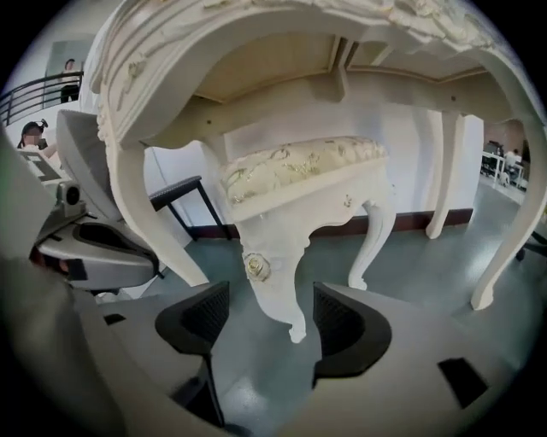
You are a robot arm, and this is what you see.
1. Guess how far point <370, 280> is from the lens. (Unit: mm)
352 mm
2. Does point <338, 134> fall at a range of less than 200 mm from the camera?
no
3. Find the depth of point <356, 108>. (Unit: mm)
280 mm
